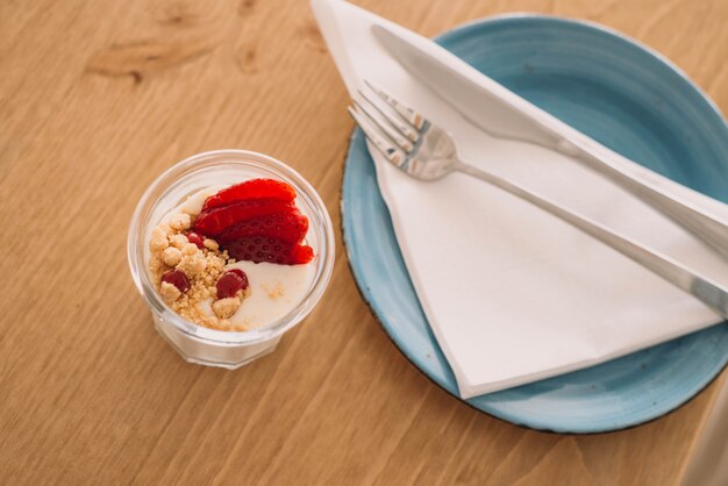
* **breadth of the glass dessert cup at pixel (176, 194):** 7.6 centimeters.
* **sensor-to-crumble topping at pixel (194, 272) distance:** 45.7 centimeters.
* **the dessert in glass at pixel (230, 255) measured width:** 7.3 centimeters.
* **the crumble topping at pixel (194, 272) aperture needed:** 2.8 centimeters.
